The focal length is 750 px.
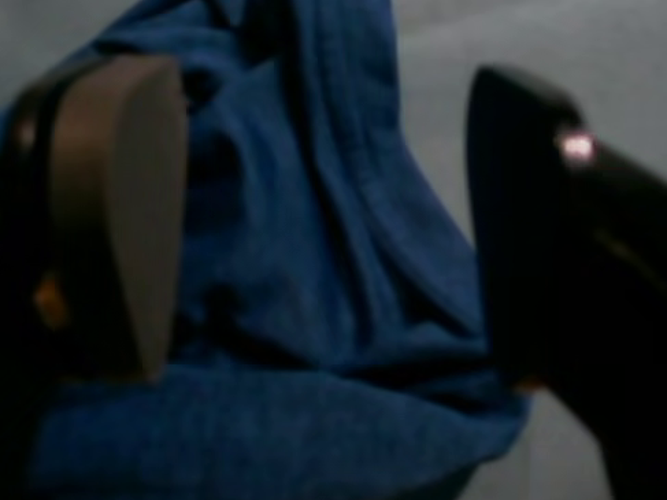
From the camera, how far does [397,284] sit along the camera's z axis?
23.5 centimetres

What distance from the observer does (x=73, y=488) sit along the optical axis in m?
0.217

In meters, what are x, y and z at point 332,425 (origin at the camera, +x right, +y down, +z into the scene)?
(-0.001, 0.047, 0.214)

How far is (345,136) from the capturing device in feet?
0.765

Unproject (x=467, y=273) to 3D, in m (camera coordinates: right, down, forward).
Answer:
(0.042, 0.007, 0.237)

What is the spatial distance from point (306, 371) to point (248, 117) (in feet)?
0.261

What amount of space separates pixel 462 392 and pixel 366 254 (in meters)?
0.049

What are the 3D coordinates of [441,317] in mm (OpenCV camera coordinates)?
(33, 20, 232)

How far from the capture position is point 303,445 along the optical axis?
21.4 centimetres

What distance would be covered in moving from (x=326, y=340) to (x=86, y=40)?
5.43 inches

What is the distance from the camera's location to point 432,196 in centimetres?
23.9

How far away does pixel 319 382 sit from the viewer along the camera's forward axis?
21.9cm

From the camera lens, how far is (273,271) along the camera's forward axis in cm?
22.9

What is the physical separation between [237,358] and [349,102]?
0.086 metres

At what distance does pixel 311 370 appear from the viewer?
231mm

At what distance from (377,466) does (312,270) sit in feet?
0.192

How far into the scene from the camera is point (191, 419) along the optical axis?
8.59 inches
